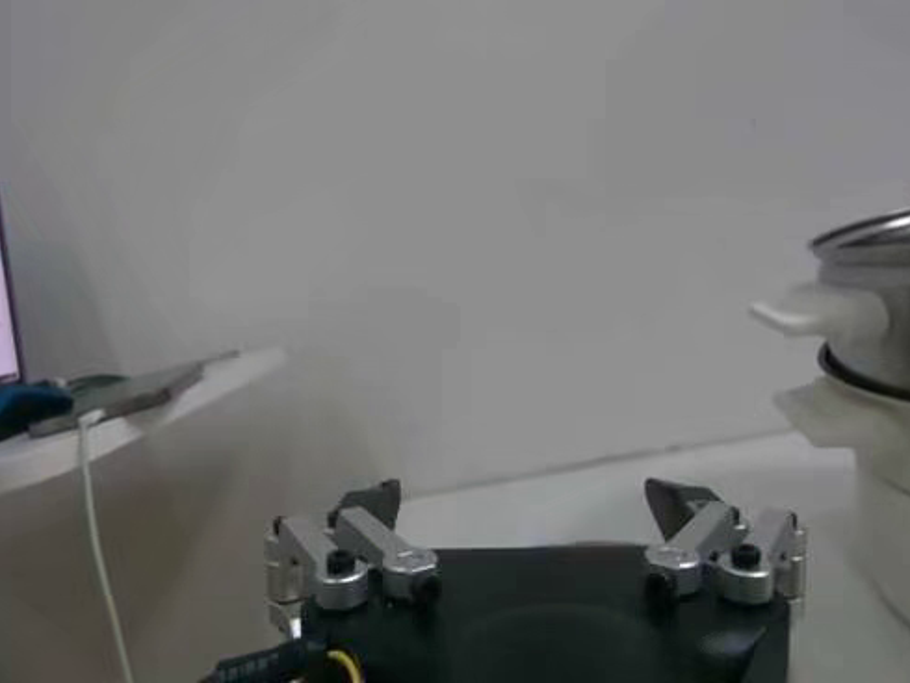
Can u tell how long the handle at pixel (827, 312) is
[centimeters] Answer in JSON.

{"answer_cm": 7.0}

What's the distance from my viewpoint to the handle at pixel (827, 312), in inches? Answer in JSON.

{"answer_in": 11.9}

